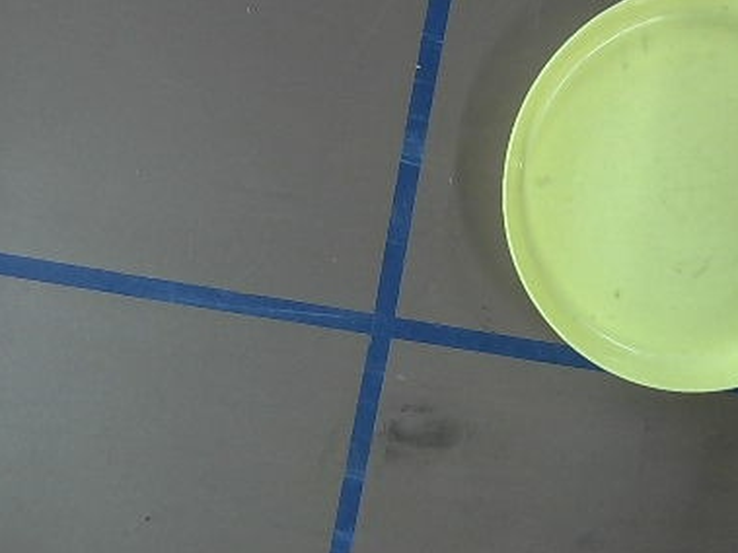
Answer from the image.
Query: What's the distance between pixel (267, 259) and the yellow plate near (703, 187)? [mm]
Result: 205 millimetres
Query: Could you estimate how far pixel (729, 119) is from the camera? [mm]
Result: 409 millimetres
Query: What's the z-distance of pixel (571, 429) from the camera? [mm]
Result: 432 millimetres
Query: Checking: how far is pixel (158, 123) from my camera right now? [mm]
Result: 403 millimetres
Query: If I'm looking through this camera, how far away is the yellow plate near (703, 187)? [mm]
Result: 414 millimetres
